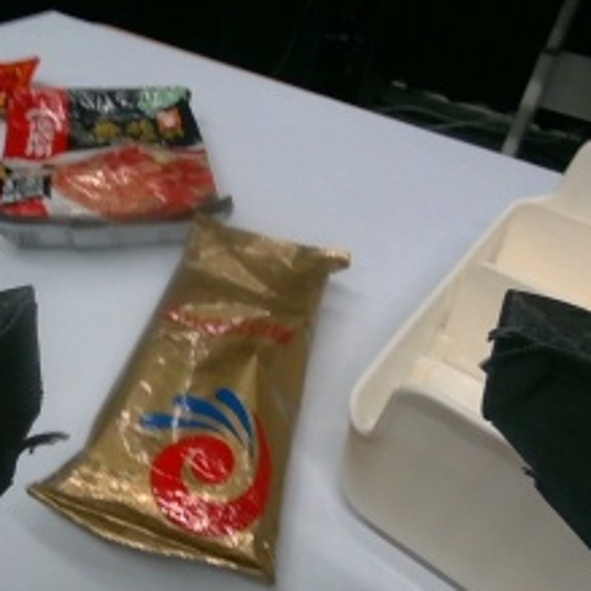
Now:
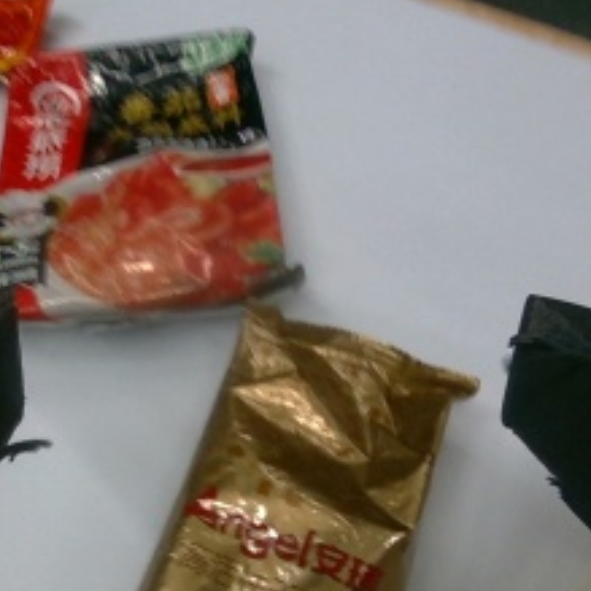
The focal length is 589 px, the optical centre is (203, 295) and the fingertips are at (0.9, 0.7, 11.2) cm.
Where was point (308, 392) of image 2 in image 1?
[237, 265]
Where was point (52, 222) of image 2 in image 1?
[51, 172]
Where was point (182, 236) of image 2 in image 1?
[149, 178]
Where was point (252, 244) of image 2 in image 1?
[196, 189]
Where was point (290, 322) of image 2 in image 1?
[225, 229]
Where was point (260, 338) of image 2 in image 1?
[204, 240]
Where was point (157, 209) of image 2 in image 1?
[130, 164]
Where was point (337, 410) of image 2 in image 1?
[257, 274]
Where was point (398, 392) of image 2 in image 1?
[296, 270]
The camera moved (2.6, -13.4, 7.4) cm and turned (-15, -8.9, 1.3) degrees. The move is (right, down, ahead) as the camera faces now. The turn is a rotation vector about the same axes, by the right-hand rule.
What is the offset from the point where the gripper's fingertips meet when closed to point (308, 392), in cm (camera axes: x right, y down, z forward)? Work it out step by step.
In image 1: (237, 265)
Lens distortion: small
Corrected for the turn = (237, 265) rotated by (15, 8.9, -1.3) degrees = (332, 100)
Shift in y = 100 - 392 = -292 px
Pixels from centre = 100 - 295 = -195 px
Depth = (focal length * move down - pixels from centre * move ahead) / shift = (589 * (-13.4) - (-195) * 7.4) / (-292) = (-7892.6 - (-1443)) / (-292) = -6449.6 / (-292) = 22.1 cm
Right of the camera = (x - centre x) * depth / focal length = (308 - 203) * 22.1 / 589 = 3.9 cm
Down from the camera = (y - centre y) * depth / focal length = (392 - 295) * 22.1 / 589 = 3.6 cm
From the fingertips = (right, down, depth) - fingertips = (3.9, 3.6, 22.1) - (0.9, 0.7, 11.2) = (3.0, 2.9, 10.9) cm
Would the fingertips close on that exact spot? no
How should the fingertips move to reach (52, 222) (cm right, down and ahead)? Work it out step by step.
In image 1: (51, 172)
Lens distortion: small
Corrected for the turn = (51, 172) rotated by (15, 8.9, -1.3) degrees = (132, 7)
Shift in y = 7 - 222 = -215 px
Pixels from centre = 7 - 295 = -288 px
Depth = (focal length * move down - pixels from centre * move ahead) / shift = (589 * (-13.4) - (-288) * 7.4) / (-215) = (-7892.6 - (-2131.2)) / (-215) = -5761.4 / (-215) = 26.8 cm
Right of the camera = (x - centre x) * depth / focal length = (52 - 203) * 26.8 / 589 = -6.9 cm
Down from the camera = (y - centre y) * depth / focal length = (222 - 295) * 26.8 / 589 = -3.3 cm
From the fingertips = (right, down, depth) - fingertips = (-6.9, -3.3, 26.8) - (0.9, 0.7, 11.2) = (-7.8, -4.0, 15.6) cm
Would the fingertips close on that exact spot? no
